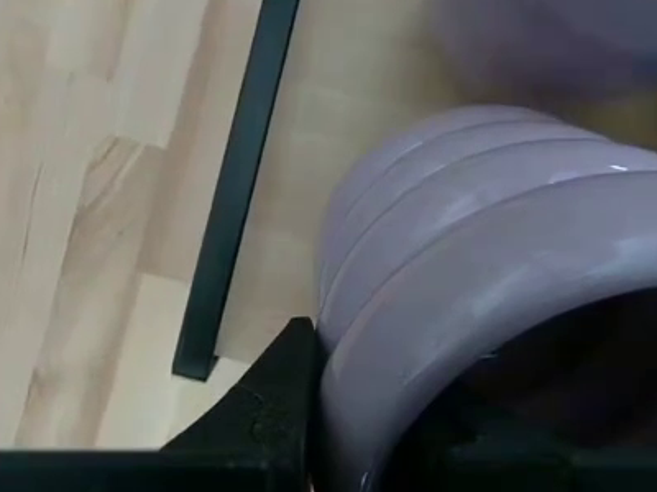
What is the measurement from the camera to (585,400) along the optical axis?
12.0 cm

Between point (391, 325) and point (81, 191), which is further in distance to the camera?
point (81, 191)

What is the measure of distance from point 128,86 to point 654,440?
0.331 meters

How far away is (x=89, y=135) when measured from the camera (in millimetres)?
334

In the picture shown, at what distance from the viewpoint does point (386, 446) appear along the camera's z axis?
0.221 feet

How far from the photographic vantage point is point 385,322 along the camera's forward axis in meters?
0.068

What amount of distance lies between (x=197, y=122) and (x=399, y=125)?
182mm

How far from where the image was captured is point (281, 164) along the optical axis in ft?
0.638

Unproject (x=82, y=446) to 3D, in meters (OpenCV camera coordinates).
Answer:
(-0.158, 0.129, 0.328)

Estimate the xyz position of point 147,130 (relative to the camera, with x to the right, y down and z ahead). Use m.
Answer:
(-0.118, -0.075, 0.336)

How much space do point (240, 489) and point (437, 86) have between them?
0.620 feet

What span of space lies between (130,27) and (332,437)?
0.342 metres

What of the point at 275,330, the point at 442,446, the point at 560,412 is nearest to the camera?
the point at 442,446

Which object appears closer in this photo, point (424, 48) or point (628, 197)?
point (628, 197)

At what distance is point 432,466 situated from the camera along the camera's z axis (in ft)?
0.207

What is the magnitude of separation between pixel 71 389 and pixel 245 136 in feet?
0.830

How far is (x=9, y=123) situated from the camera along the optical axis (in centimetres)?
33.0

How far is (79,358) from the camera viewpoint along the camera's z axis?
1.081ft

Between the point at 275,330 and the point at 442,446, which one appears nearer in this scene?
the point at 442,446

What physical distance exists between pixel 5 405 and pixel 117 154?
178 millimetres

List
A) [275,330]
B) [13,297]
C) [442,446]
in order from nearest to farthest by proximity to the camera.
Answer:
[442,446] → [275,330] → [13,297]

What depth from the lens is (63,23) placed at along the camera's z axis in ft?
1.099

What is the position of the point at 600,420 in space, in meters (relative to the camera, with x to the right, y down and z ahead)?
(0.058, 0.038, 0.118)
